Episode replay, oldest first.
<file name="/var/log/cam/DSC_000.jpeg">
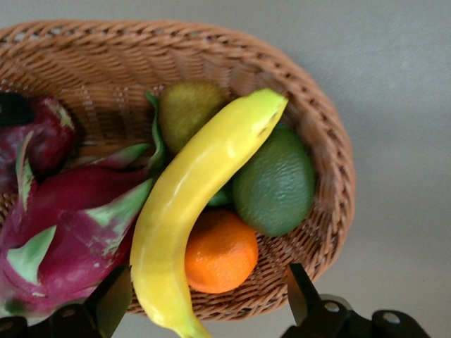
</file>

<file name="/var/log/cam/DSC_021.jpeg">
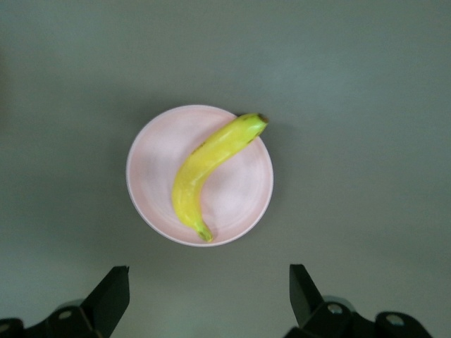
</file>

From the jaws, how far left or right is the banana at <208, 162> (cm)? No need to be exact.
left: 1
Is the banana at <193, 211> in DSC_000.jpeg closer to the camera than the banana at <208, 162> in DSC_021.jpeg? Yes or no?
Yes.
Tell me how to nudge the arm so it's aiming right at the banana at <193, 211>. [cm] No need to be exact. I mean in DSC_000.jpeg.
left: 1, up: 3
